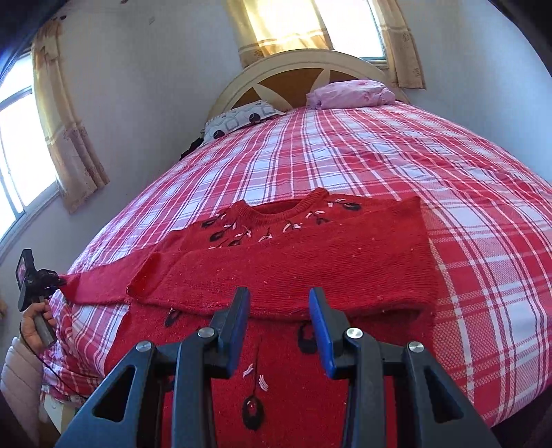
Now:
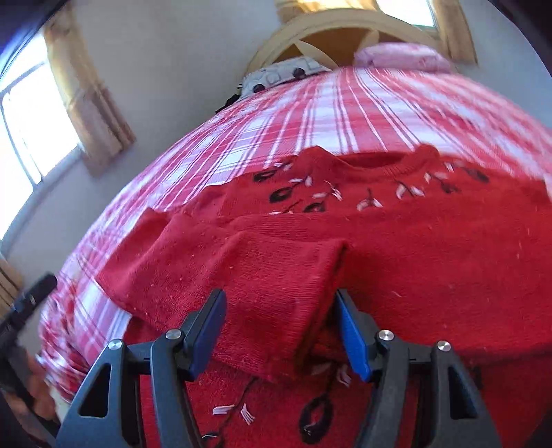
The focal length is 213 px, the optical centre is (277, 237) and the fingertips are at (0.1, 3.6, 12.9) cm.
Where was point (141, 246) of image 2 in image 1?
[128, 273]
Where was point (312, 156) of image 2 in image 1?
[238, 208]
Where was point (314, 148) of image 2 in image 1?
[240, 202]
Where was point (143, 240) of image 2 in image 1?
[127, 269]
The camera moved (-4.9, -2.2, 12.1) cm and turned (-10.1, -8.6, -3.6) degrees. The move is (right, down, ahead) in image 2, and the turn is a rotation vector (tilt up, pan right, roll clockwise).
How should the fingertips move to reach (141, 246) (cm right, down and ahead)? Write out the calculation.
Match in image 1: (128, 273)
Lens distortion: too large to triangulate
Depth by eye ≈ 21.5 cm
Right of the camera ≈ -16.2 cm
Down from the camera ≈ 1.2 cm
Offset = (right, down, depth) - fingertips = (-16.2, 1.2, 21.5) - (0.1, 3.6, 12.9) = (-16.3, -2.4, 8.6) cm
Would the fingertips close on that exact spot? no
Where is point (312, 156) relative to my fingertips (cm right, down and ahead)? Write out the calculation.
Match in image 1: (238, 208)
Lens distortion: too large to triangulate
Depth by eye ≈ 22.7 cm
Right of the camera ≈ 3.9 cm
Down from the camera ≈ -9.2 cm
Offset = (right, down, depth) - fingertips = (3.9, -9.2, 22.7) - (0.1, 3.6, 12.9) = (3.8, -12.8, 9.8) cm
Would the fingertips close on that exact spot? no
